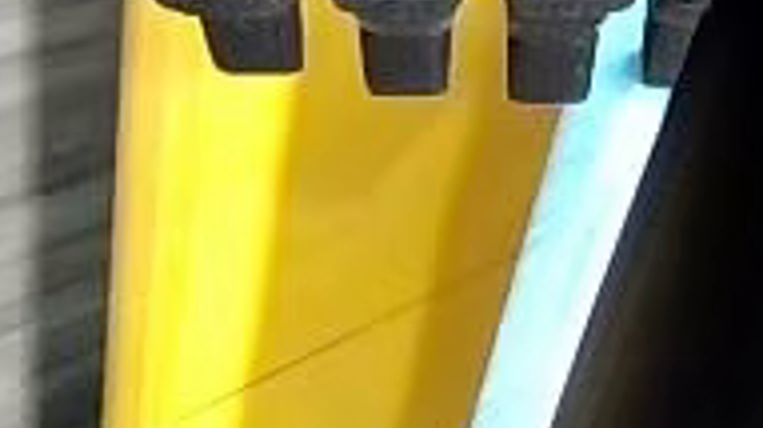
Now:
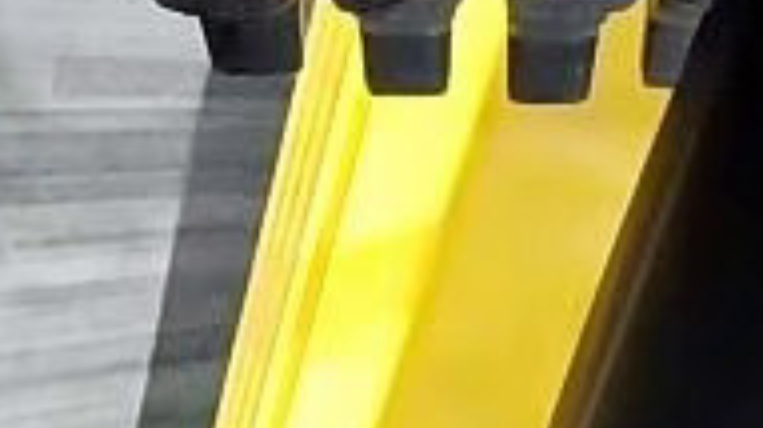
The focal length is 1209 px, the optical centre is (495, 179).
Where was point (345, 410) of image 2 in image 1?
[244, 189]
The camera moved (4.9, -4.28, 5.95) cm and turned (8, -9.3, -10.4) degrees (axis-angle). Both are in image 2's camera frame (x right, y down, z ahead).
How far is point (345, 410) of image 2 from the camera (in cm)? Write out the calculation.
In image 1: (244, 189)
Lens distortion: small
With the camera's turn undone = (244, 189) rotated by (-8, 9.3, 10.4) degrees = (429, 329)
Shift in x = 429 - 345 = 84 px
Pixels from centre = 429 - 495 = -66 px
Depth = (focal length × move right - pixels from centre × move ahead) / shift = (1209 × 4.9 - (-66) × 5.95) / 84 = (5924.1 - (-392.7)) / 84 = 6316.8 / 84 = 75.2 cm
